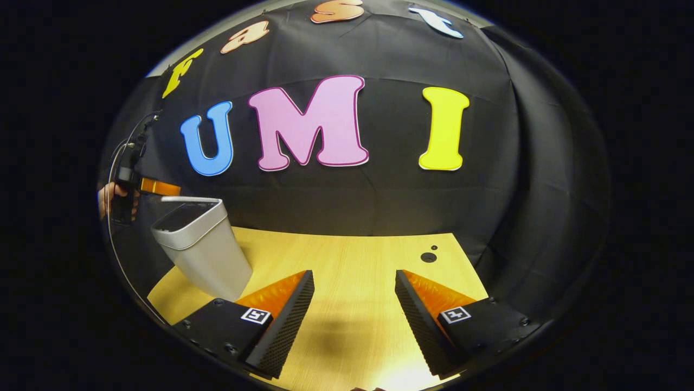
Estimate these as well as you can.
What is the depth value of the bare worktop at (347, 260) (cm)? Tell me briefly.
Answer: Depth: 55.2 centimeters.
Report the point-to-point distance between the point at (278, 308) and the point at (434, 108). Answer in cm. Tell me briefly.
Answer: Estimated: 58.2 centimeters.
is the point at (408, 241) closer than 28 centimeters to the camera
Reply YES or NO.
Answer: NO
